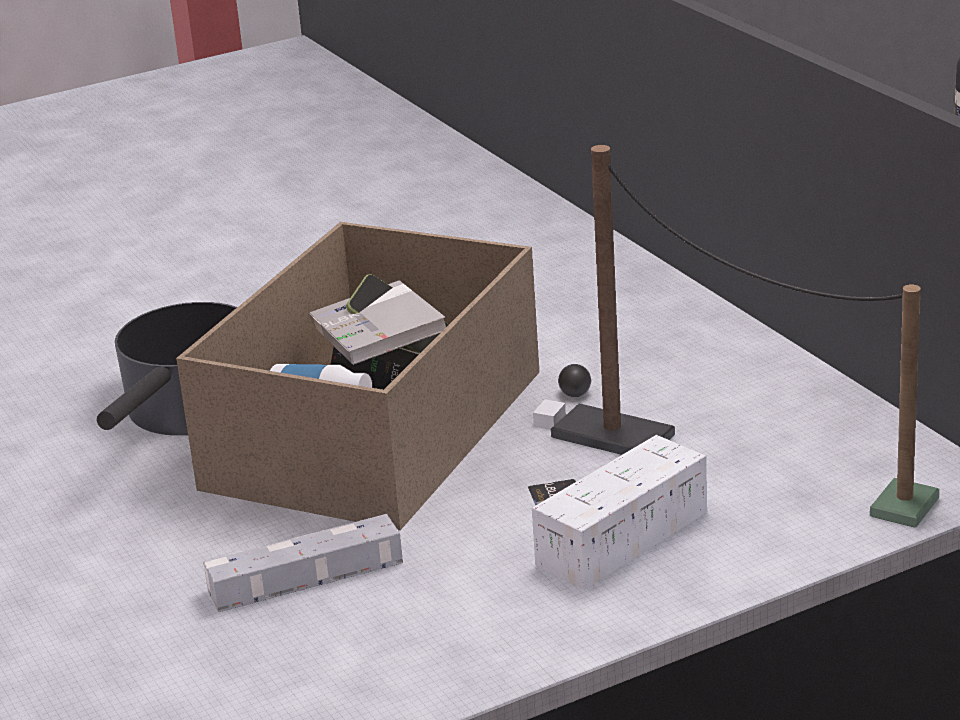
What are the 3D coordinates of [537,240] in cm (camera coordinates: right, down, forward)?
(8.0, -16.7, 290.0)

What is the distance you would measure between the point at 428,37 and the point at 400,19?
9.9cm

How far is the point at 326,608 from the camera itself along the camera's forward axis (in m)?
2.132

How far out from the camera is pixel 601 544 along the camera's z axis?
83.71 inches

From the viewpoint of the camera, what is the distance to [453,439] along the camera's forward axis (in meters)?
2.348

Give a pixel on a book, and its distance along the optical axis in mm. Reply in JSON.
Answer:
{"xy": [378, 324], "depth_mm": 2387}

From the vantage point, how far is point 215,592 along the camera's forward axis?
2.127 meters

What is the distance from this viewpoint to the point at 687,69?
2622mm

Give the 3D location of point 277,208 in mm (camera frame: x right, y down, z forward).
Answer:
(-298, -223, 3061)

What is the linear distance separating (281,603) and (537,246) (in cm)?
88.9

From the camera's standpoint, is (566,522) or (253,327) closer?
(566,522)

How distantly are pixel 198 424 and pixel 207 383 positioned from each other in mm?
59

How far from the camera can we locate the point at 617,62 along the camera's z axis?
2.774 meters

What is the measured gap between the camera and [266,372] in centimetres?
223.6

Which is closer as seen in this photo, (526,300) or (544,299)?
(526,300)

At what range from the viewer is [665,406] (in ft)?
8.064

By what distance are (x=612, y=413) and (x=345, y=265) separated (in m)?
0.427

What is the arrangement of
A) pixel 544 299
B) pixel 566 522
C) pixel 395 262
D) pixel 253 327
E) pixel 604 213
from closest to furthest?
pixel 566 522
pixel 604 213
pixel 253 327
pixel 395 262
pixel 544 299
